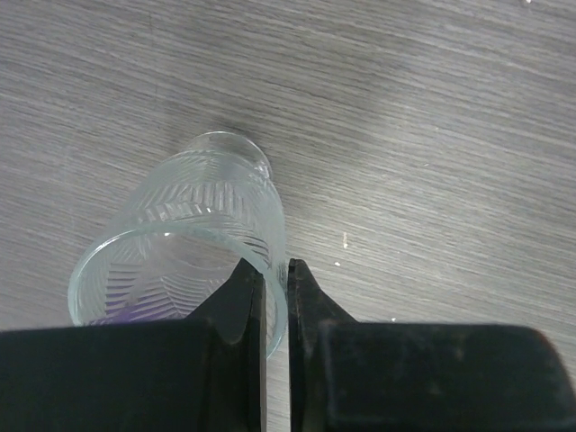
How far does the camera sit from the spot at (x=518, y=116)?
18.8 centimetres
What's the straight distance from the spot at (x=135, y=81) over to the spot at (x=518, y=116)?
19.7 centimetres
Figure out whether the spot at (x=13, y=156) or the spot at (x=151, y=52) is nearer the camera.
the spot at (x=151, y=52)
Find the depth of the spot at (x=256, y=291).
10.3 centimetres
